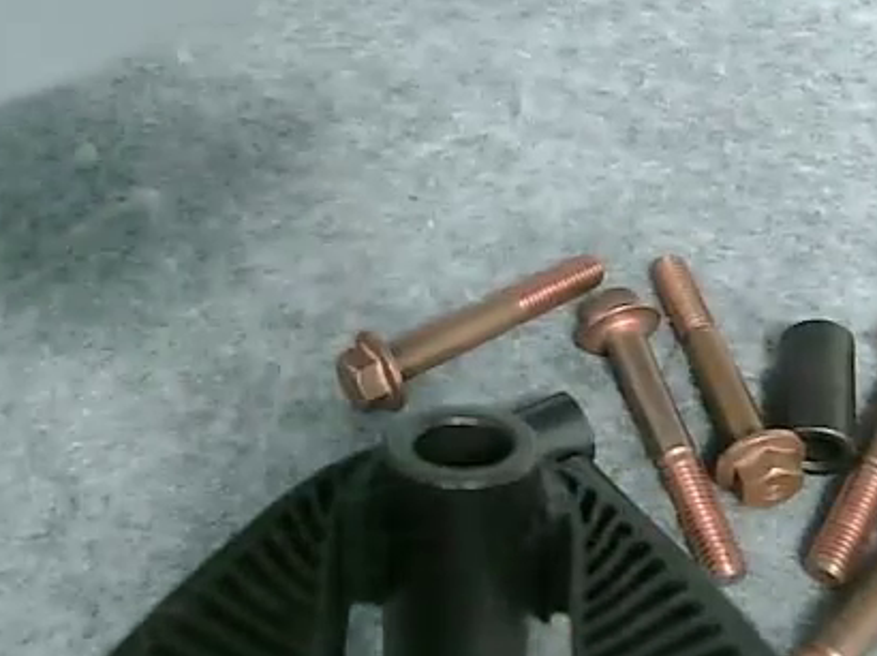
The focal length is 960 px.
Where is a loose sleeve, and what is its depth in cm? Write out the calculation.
Pixel: (811, 387)
Endpoints: (809, 321), (809, 471)
Size in the image = 471 − 321 = 150 px
Real size ≈ 3.6 cm
Distance = focal length × real size / size in the image = 960 × 3.6 / 150 = 23.0 cm
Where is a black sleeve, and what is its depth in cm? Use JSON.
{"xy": [460, 607], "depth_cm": 11.7}
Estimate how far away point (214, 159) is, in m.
0.280
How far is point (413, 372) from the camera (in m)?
0.227
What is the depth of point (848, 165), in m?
0.289
